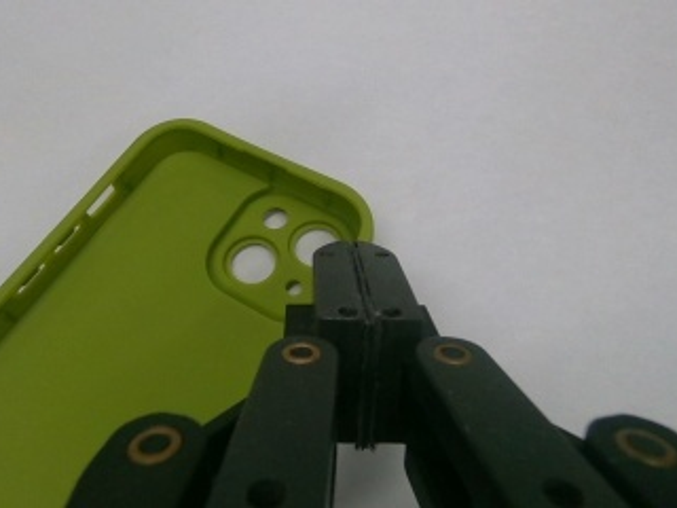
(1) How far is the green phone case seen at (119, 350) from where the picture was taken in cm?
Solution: 11.6 centimeters.
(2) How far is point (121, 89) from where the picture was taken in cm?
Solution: 16.1 centimeters.
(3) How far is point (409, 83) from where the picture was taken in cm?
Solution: 16.2 centimeters.
